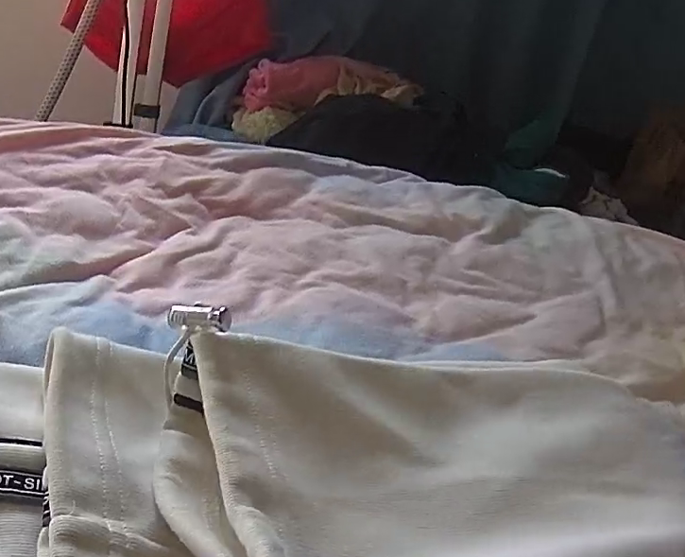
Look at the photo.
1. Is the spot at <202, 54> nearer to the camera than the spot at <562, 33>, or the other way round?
Comparing the spot at <562, 33> and the spot at <202, 54>, the smaller distance from the camera belongs to the spot at <202, 54>.
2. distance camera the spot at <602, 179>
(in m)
The range from the camera to the spot at <602, 179> is 1.85 meters.
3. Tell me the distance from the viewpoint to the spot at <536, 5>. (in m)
Along the camera's viewing axis, the spot at <536, 5> is 1.71 meters out.
